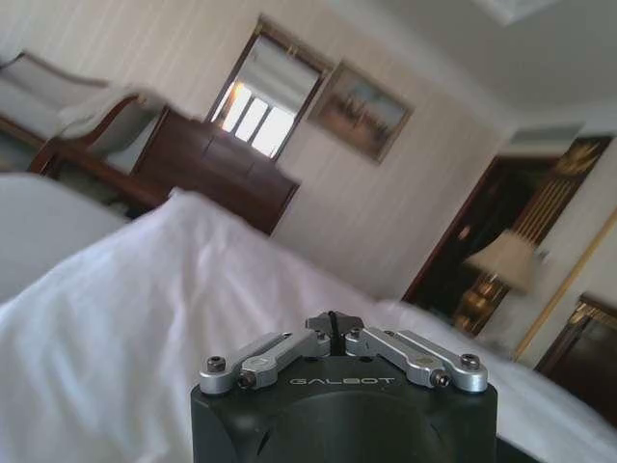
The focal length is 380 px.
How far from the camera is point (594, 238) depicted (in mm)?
2312

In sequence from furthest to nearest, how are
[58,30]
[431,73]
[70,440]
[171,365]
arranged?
[431,73] > [58,30] > [171,365] > [70,440]

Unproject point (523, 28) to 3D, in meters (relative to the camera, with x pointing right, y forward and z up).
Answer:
(1.409, 2.495, 1.379)

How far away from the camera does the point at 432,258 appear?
379.1cm

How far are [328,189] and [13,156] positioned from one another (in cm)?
242.2

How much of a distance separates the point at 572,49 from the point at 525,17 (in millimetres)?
373

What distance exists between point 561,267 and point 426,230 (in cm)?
148.8

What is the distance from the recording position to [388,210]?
371.8 cm

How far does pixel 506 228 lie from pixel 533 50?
1509 mm

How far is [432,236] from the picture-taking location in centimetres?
383.9

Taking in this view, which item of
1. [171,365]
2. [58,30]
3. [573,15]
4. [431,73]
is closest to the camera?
[171,365]

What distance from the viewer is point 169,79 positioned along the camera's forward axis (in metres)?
3.189

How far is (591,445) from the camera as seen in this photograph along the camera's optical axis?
1.090m

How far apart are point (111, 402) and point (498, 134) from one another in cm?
409.2

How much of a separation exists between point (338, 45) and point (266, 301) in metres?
3.091

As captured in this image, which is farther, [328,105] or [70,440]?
[328,105]

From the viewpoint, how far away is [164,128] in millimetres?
2832

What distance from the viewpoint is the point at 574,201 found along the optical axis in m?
2.603

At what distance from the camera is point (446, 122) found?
142.43 inches

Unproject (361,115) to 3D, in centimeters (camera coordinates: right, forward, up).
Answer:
(46.2, 348.1, 111.4)

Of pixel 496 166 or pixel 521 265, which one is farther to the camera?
pixel 496 166

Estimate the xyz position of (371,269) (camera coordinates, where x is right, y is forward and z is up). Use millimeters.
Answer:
(612, 3821, -327)

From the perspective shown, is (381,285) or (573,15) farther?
(381,285)
